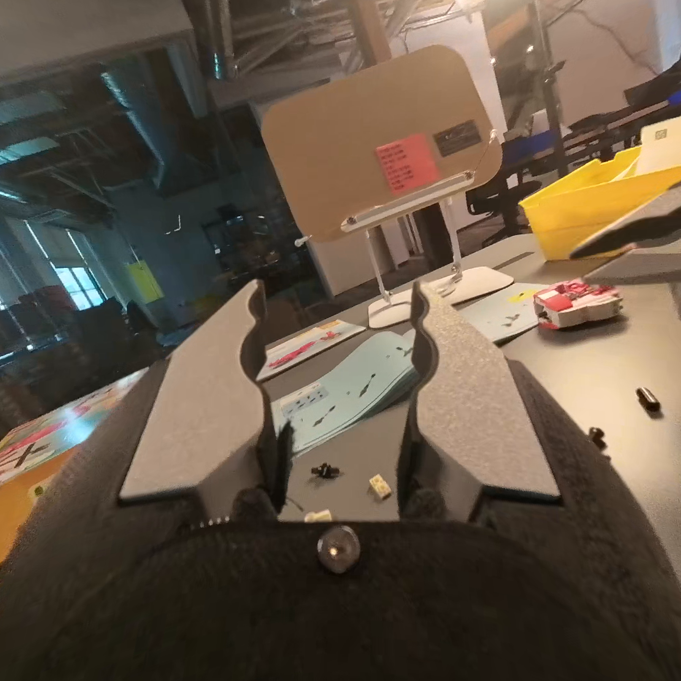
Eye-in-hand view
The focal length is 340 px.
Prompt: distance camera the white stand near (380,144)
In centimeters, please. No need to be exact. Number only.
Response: 51

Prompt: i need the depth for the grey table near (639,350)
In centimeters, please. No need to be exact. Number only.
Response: 26

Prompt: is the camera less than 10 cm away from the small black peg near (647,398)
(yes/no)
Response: no

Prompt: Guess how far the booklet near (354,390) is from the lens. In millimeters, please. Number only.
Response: 359

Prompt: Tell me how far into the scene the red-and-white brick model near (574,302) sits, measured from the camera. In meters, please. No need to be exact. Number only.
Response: 0.32

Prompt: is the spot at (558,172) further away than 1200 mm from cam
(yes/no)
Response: no

